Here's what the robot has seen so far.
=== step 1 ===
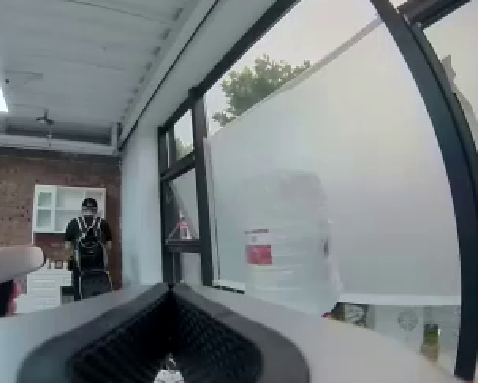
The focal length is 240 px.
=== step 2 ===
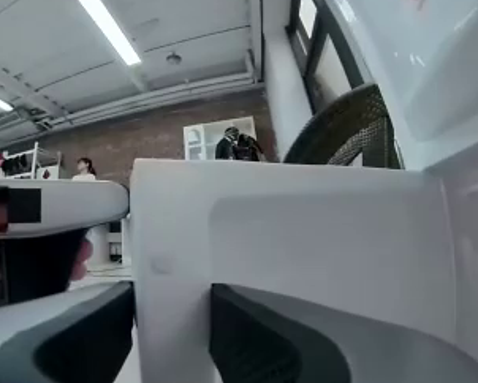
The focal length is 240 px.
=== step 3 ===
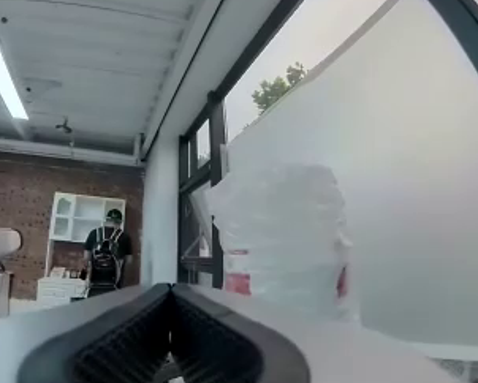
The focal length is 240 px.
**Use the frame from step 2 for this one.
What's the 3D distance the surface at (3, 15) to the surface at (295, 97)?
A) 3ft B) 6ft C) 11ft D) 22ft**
C)

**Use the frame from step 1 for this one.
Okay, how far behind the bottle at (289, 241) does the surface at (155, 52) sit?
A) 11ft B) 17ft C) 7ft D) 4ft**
D)

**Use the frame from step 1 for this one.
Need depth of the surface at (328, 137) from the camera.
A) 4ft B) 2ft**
A)

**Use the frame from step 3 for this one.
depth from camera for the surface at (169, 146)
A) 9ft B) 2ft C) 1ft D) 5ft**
A)

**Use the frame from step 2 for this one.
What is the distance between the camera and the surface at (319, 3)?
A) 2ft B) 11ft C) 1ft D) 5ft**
D)

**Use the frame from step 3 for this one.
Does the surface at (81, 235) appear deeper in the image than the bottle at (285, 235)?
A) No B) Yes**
B)

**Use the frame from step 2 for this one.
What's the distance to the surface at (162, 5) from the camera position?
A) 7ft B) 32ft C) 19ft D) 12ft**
A)

